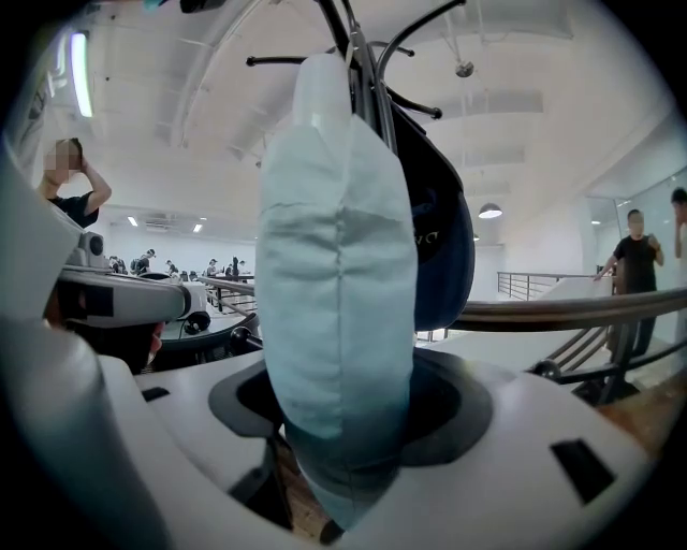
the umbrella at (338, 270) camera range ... 0.067 m
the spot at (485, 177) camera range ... 2.978 m
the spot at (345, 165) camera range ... 0.070 m
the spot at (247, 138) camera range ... 2.220 m
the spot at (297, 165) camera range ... 0.067 m
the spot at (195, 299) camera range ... 0.924 m
